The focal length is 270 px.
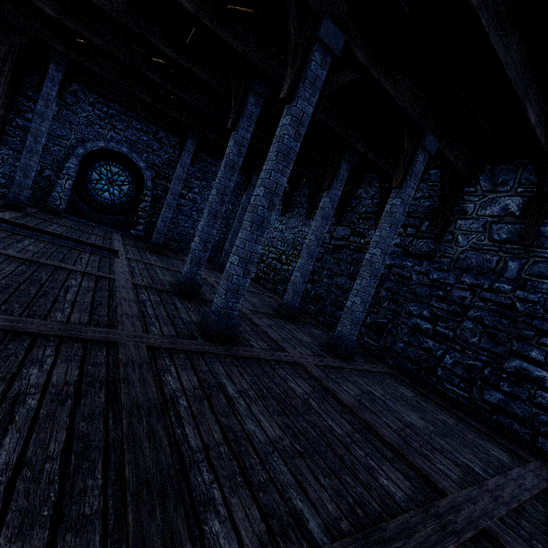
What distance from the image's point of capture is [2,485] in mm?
1499

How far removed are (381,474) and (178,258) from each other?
11.4 metres

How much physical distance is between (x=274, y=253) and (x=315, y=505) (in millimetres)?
12976

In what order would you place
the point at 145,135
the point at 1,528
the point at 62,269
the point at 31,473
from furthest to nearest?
the point at 145,135 → the point at 62,269 → the point at 31,473 → the point at 1,528

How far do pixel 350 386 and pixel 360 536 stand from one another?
2.99 metres

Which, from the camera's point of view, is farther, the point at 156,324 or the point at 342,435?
the point at 156,324

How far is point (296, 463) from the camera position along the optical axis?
8.16 feet

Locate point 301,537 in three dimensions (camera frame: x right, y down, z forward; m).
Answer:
(0.19, 1.76, 1.83)

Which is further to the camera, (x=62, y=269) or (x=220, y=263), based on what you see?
(x=220, y=263)

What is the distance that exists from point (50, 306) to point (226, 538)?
11.9ft

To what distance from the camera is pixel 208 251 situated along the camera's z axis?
6809 millimetres

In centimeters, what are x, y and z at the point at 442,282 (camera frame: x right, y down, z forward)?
(437, 23, 712)

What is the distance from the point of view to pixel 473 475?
342 centimetres

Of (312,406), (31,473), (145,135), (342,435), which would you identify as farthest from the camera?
(145,135)

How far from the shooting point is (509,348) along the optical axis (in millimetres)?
5656

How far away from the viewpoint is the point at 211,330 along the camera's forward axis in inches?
179

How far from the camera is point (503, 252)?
6484 millimetres

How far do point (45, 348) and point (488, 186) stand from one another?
949cm

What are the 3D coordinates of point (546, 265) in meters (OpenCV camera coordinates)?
(5.78, -0.19, 5.81)

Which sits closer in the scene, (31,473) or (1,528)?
(1,528)

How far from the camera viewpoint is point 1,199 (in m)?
10.7

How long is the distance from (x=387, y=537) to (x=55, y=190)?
15111 mm

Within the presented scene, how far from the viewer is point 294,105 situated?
4.43 m
